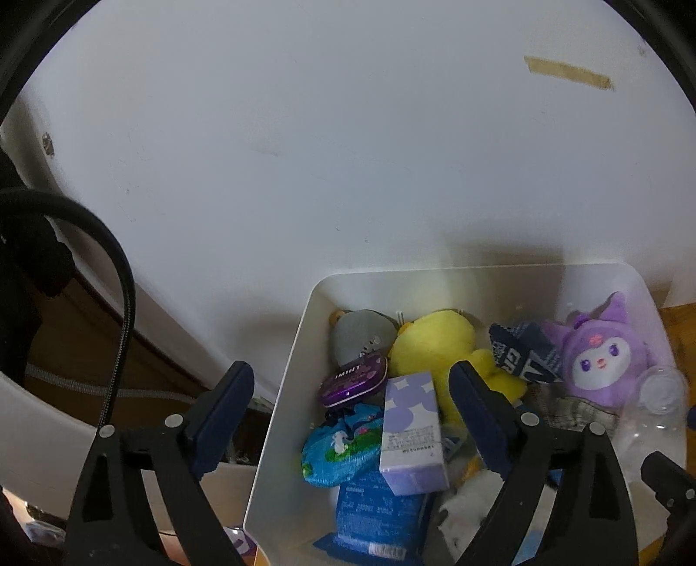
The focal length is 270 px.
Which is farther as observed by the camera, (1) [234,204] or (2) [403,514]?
(1) [234,204]

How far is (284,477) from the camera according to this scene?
150 mm

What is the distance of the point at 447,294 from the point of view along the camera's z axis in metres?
0.213

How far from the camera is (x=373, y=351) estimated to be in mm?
218

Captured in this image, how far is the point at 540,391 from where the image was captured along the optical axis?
6.45 inches

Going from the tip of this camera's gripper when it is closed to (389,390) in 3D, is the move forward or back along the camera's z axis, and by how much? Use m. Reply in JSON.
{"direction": "forward", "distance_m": 0.047}

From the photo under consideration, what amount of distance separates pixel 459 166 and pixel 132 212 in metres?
0.317

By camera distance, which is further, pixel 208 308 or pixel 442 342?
pixel 208 308

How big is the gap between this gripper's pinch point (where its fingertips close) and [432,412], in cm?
6.9

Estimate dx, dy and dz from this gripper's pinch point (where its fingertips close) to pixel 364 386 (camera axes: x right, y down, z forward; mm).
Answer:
(14, 33, 55)

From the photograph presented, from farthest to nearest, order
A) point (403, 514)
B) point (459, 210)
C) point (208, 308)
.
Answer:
point (208, 308), point (459, 210), point (403, 514)

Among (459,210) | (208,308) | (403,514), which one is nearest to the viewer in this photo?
(403,514)

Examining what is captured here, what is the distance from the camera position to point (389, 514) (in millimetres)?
124

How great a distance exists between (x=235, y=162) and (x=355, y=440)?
213 millimetres

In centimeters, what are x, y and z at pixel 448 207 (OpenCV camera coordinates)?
(7.2, -6.0, 17.1)

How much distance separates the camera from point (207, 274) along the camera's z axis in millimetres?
267

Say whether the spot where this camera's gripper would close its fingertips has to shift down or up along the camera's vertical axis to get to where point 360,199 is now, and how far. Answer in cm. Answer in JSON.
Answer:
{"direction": "up", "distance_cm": 10.1}

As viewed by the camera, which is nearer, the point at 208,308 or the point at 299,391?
the point at 299,391

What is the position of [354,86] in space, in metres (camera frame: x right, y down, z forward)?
(0.005, -0.121, 0.123)

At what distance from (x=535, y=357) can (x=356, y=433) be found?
5.38 inches

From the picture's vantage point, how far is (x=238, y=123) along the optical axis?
0.480ft

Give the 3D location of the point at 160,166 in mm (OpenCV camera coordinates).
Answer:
(-163, -112, 174)

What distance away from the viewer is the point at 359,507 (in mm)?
134

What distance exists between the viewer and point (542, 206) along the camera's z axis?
14.9 centimetres

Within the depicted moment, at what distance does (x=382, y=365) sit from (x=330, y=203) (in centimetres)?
12.6

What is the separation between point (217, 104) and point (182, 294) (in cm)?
25.1

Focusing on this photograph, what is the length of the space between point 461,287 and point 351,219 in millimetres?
104
